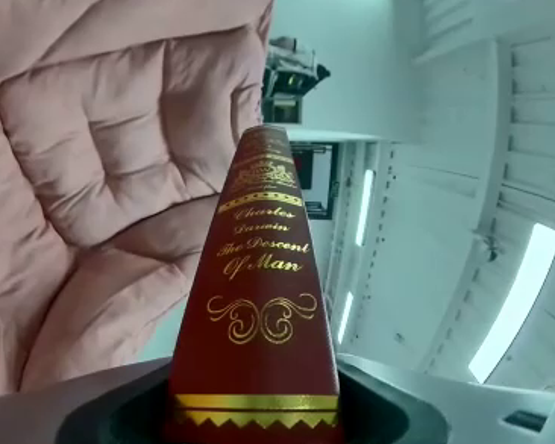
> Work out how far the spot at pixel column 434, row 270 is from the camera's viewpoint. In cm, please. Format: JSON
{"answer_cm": 237.9}
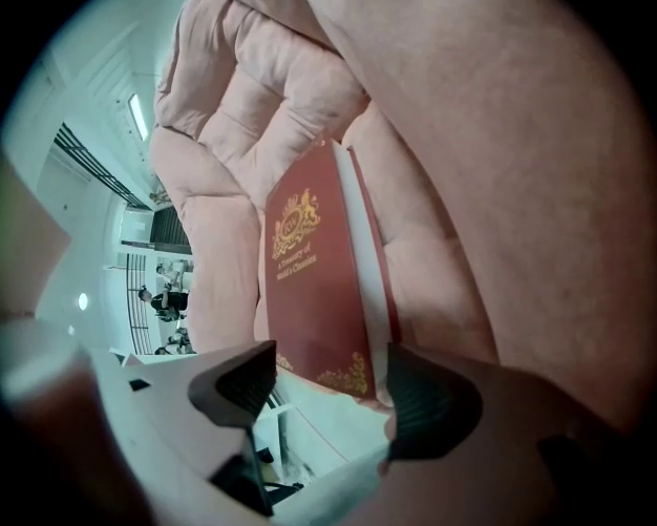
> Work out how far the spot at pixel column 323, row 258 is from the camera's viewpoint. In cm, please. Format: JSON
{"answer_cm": 11.3}
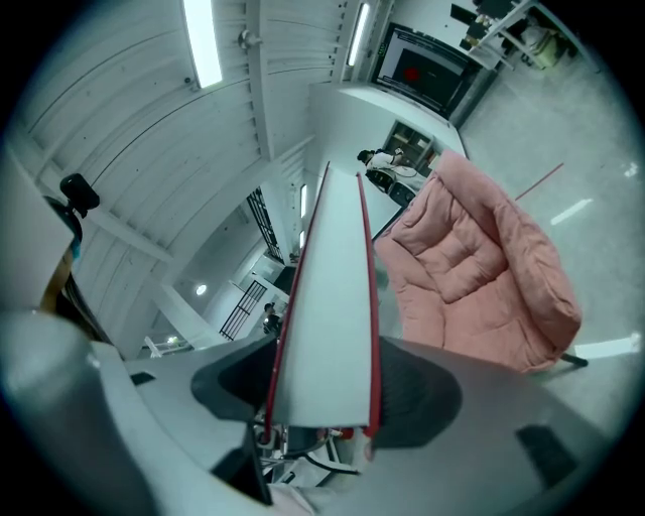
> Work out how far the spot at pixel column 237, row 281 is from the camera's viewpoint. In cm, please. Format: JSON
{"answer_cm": 614.0}
